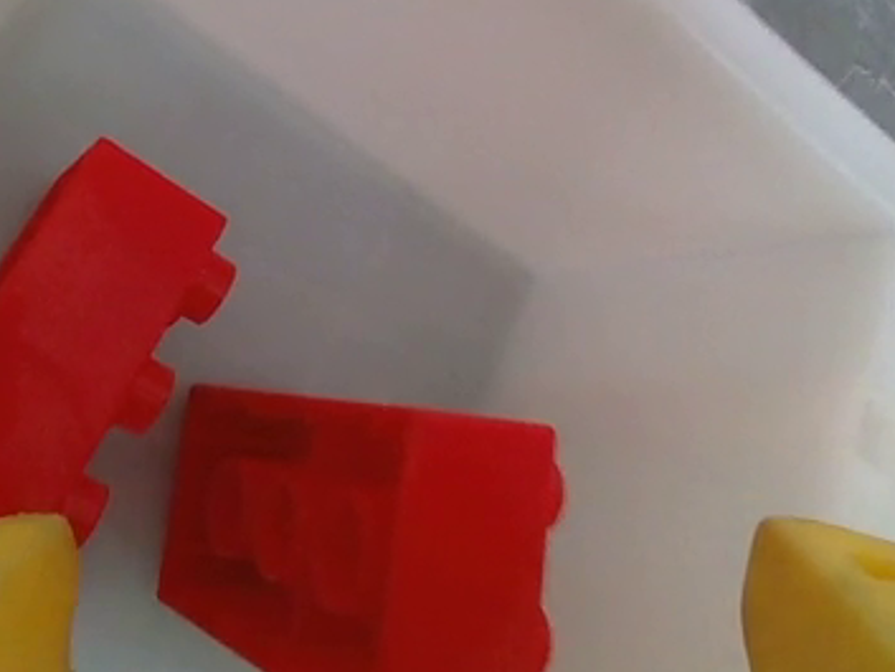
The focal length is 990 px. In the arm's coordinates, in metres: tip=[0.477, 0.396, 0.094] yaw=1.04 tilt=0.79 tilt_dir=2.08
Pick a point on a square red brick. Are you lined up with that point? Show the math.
Square red brick: at (366, 556)
Going straight down, the gripper lands at: (403, 560)
Error right in the image ≈ -0.001 m
Error up in the image ≈ 0.000 m
Image right, in the arm's axes = (cos(yaw), sin(yaw)) = (cos(1.04), sin(1.04)) = (0.506, 0.862)
Image up, in the arm's axes = (-sin(yaw), cos(yaw)) = (-0.862, 0.506)
Move = error right × image right + error up × image up = -0.001 × (0.506, 0.862) + 0.000 × (-0.862, 0.506) = (-0.001, -0.001) m
Goal = tip + move = (0.477, 0.396) + (-0.001, -0.001) = (0.476, 0.395) m
Length of the move = √((-0.001)² + (-0.001)²) = 0.001 m
Lined up (within 0.02 m)? 0.001 < 0.02, so yes
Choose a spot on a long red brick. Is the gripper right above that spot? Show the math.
Long red brick: at (26, 356)
Going straight down, the gripper lands at: (403, 560)
Error right in the image ≈ -0.033 m
Error up in the image ≈ 0.020 m
Image right, in the arm's axes = (cos(yaw), sin(yaw)) = (cos(1.04), sin(1.04)) = (0.506, 0.862)
Image up, in the arm's axes = (-sin(yaw), cos(yaw)) = (-0.862, 0.506)
Move = error right × image right + error up × image up = -0.033 × (0.506, 0.862) + 0.020 × (-0.862, 0.506) = (-0.034, -0.018) m
Goal = tip + move = (0.477, 0.396) + (-0.034, -0.018) = (0.443, 0.378) m
Length of the move = √((-0.034)² + (-0.018)²) = 0.038 m
Lined up (within 0.02 m)? 0.038 ≥ 0.02, so no
